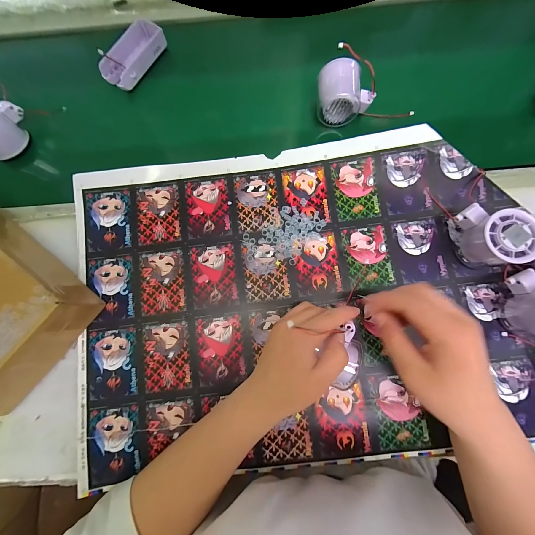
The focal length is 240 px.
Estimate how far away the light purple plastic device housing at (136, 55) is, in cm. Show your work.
Edge pixels: (157, 25), (109, 83)
Actual span ≈ 11.8 cm
Apparent span = √((157 − 109)² + (83 − 25)²) = 75 px
Depth = focal length × actual span / apparent span = 240 × 11.8 / 75 = 37.8 cm
